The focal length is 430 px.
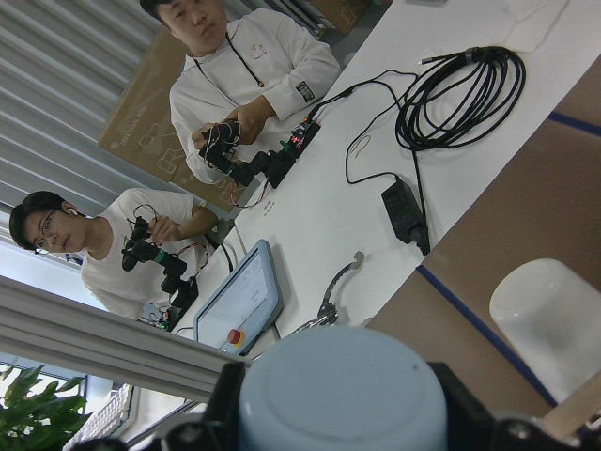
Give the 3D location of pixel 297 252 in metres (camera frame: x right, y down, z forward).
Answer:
(-0.018, 0.063, 0.922)

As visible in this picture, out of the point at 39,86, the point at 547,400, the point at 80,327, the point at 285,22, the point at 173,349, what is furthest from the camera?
the point at 39,86

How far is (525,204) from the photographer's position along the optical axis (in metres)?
0.490

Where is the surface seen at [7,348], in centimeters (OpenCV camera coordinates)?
(-28.2, 11.8, 40.7)

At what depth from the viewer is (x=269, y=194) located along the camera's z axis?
113.1cm

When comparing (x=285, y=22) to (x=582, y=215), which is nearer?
(x=582, y=215)

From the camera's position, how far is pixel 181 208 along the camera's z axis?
4.814 feet

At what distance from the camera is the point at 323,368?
12.2 cm

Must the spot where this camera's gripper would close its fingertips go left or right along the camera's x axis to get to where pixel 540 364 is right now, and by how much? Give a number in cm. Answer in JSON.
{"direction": "right", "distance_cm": 15.3}

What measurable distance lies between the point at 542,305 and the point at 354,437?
236 mm

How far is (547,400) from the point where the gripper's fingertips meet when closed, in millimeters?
327

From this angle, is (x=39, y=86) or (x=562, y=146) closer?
(x=562, y=146)

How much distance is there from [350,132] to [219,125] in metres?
0.370

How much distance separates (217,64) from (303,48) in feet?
0.881

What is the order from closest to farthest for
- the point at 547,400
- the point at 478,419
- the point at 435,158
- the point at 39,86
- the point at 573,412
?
1. the point at 478,419
2. the point at 573,412
3. the point at 547,400
4. the point at 435,158
5. the point at 39,86

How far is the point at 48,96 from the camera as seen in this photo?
2767 mm

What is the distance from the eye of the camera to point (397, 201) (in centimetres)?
71.6

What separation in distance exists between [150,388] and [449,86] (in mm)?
674

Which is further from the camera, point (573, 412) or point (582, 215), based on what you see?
point (582, 215)

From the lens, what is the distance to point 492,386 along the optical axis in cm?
43.2

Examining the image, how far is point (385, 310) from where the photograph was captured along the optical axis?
57.7 cm

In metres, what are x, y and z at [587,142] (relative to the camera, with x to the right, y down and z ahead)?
(0.303, -0.087, 0.466)

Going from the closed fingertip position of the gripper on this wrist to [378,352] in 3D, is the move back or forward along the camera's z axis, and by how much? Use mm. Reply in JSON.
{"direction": "back", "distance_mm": 33}

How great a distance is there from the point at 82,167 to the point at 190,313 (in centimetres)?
231.8

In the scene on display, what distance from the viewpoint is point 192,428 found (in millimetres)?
108

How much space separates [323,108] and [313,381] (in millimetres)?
1042

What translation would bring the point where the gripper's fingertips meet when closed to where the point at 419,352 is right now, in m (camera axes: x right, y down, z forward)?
(0.123, 0.093, 0.351)
